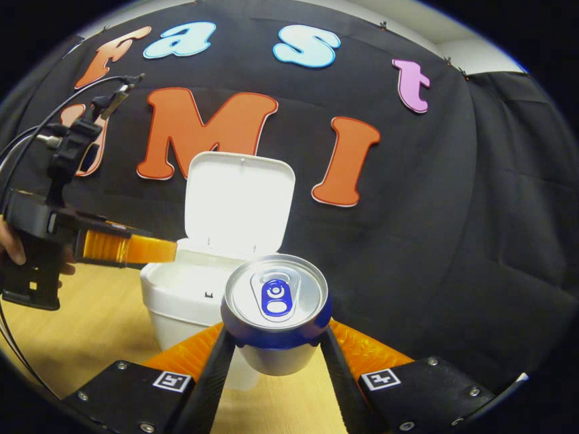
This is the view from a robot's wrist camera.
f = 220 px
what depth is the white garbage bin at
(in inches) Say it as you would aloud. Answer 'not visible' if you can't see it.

Eight inches

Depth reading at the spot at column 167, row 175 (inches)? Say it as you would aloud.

Nineteen inches

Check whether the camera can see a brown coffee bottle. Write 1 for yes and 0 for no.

0

